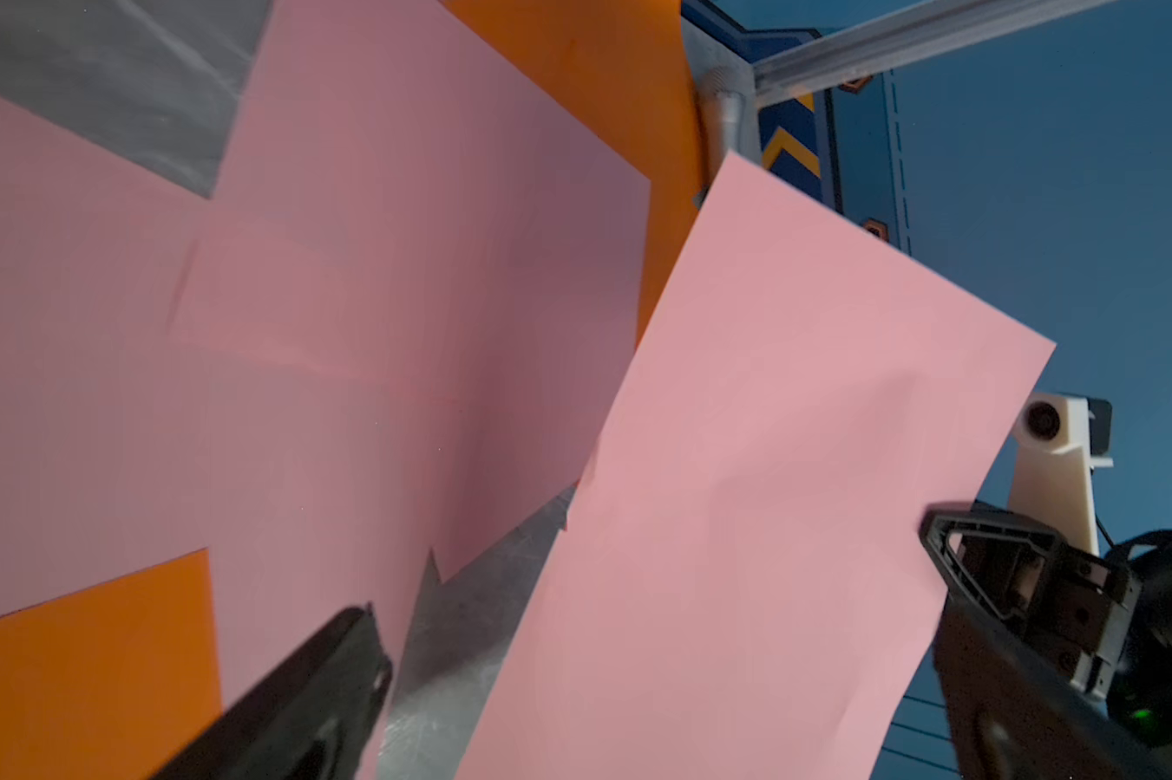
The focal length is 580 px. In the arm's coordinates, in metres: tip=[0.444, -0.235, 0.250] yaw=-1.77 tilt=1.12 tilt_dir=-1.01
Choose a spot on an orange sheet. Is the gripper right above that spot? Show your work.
Orange sheet: at (13, 721)
Going straight down, the gripper lands at: (157, 523)
Offset right in the picture ≈ -0.029 m
Offset up in the picture ≈ -0.054 m
Picture right, in the arm's axes = (cos(yaw), sin(yaw)) = (cos(-1.77), sin(-1.77)) = (-0.198, -0.980)
Picture up, in the arm's axes = (-sin(yaw), cos(yaw)) = (0.980, -0.198)
Move = offset right · picture right + offset up · picture up = -0.029 · (-0.198, -0.980) + (-0.054) · (0.980, -0.198) = (-0.047, 0.039) m
New position = tip + move = (0.444, -0.235) + (-0.047, 0.039) = (0.397, -0.196) m
Length of the move = √((-0.047)² + 0.039²) = 0.061 m
Lined up (within 0.02 m)? 0.061 ≥ 0.02, so no
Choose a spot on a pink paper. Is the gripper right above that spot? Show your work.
Pink paper: at (736, 609)
Going straight down, the gripper lands at: (157, 523)
Offset right in the picture ≈ 0.182 m
Offset up in the picture ≈ -0.047 m
Picture right, in the arm's axes = (cos(yaw), sin(yaw)) = (cos(-1.77), sin(-1.77)) = (-0.198, -0.980)
Picture up, in the arm's axes = (-sin(yaw), cos(yaw)) = (0.980, -0.198)
Move = offset right · picture right + offset up · picture up = 0.182 · (-0.198, -0.980) + (-0.047) · (0.980, -0.198) = (-0.082, -0.169) m
New position = tip + move = (0.444, -0.235) + (-0.082, -0.169) = (0.362, -0.404) m
Length of the move = √((-0.082)² + (-0.169)²) = 0.188 m
Lined up (within 0.02 m)? 0.188 ≥ 0.02, so no
